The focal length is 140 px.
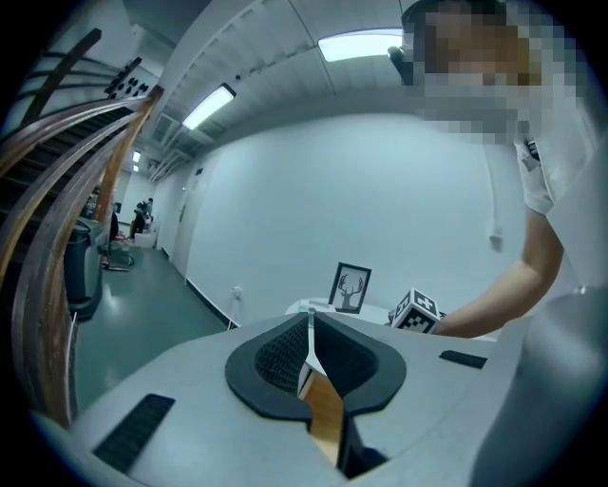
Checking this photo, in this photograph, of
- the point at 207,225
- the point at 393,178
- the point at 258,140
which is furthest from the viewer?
the point at 207,225

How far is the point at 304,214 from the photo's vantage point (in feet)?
3.312

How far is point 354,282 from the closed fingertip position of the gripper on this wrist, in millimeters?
499

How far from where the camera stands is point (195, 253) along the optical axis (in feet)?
5.327

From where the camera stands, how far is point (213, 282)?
1.373m

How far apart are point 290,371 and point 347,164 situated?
110.7cm

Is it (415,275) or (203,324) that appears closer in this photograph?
(415,275)

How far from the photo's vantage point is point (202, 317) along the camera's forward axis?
1.192 metres

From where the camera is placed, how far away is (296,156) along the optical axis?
3.679ft

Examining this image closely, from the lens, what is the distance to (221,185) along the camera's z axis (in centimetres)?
154.8

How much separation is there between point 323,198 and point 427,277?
80.8 centimetres

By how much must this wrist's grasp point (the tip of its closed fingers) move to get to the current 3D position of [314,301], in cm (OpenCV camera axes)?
(1.1, 14.1, 34.6)

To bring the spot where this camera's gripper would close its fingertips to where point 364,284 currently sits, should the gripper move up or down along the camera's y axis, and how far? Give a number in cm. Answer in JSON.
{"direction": "down", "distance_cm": 12.2}

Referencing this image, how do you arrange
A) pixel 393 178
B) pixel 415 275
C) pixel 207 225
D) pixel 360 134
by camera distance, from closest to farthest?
pixel 415 275 < pixel 393 178 < pixel 360 134 < pixel 207 225

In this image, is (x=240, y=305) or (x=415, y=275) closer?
(x=415, y=275)

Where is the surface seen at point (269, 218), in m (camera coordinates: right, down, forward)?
(-0.324, -0.205, 1.136)

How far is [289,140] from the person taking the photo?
3.916 feet

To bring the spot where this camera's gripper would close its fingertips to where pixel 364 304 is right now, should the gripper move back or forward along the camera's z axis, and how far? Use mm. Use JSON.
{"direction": "forward", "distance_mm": 606}

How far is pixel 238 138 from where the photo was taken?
1.611 m

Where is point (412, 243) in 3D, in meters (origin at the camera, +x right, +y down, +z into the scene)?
(0.585, -0.002, 0.711)

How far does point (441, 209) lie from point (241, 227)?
1.528 metres

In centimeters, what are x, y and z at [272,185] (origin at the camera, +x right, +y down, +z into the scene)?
(-32.2, -51.0, 118.2)

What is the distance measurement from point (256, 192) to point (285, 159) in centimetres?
40.5

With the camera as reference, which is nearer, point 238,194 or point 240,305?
point 240,305

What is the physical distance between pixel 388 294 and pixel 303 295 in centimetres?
52.9

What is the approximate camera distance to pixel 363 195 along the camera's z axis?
0.858 meters

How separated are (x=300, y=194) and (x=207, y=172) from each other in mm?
1850
